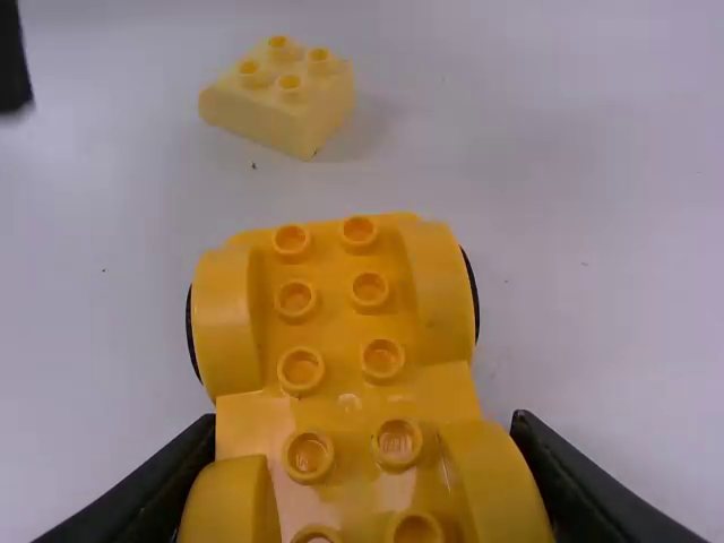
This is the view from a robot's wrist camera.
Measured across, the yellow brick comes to 4.4 centimetres.
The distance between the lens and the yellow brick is 14.4 centimetres.
